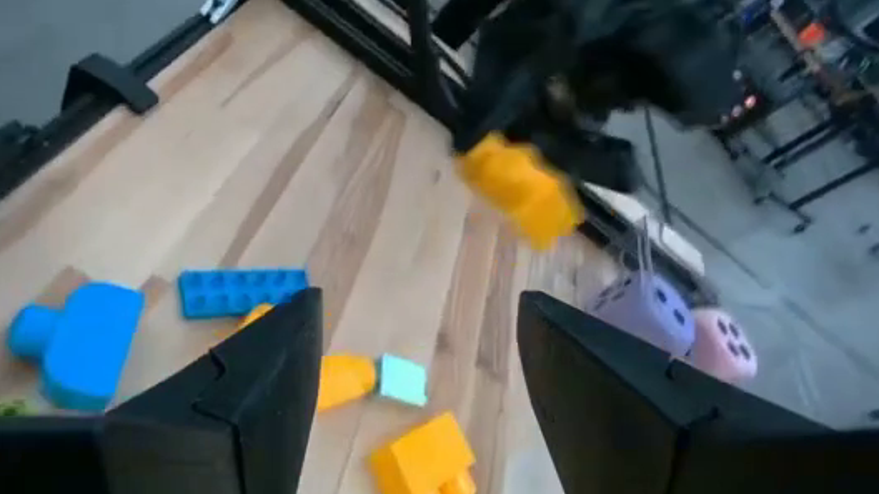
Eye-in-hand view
If the image is revealed gradually from the bottom up, which of the blue brick at (217, 291) or the yellow block at (347, 375) appears last? the blue brick
If this photo were printed as a transparency, would the blue brick at (217, 291) appear on the right or left when viewed face-up? left
